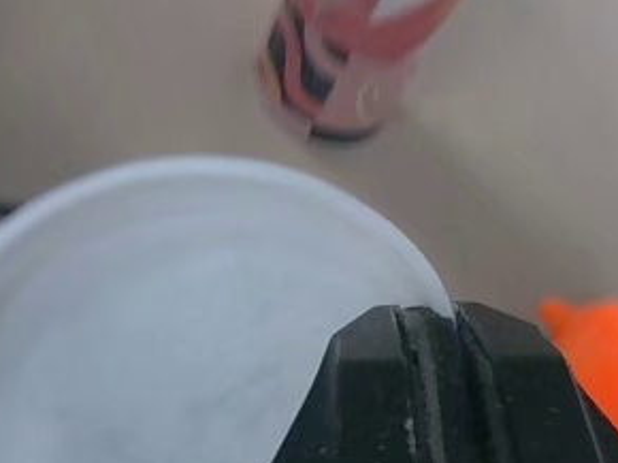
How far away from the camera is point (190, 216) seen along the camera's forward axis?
0.109 m

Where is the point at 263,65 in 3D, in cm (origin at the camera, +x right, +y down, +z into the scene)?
(-2.0, -7.4, 37.6)

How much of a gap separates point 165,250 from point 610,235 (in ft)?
1.176

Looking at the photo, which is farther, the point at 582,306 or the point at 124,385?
the point at 582,306

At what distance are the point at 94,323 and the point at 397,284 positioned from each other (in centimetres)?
3.8

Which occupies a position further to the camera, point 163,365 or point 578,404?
point 163,365

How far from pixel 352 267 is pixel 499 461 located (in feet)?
0.157

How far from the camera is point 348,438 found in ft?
0.215

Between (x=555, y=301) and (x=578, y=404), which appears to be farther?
(x=555, y=301)

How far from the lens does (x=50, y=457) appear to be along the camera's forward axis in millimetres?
98

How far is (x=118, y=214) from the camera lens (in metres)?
0.106

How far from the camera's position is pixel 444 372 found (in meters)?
0.076

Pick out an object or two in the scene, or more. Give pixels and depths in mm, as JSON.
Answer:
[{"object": "translucent white lid", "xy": [120, 382], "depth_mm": 103}]

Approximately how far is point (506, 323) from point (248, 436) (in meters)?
0.036

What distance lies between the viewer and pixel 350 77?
13.66 inches

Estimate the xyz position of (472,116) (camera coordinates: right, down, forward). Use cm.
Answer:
(8.5, -6.0, 43.3)

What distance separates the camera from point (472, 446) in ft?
0.219

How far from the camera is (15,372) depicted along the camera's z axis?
0.327 ft
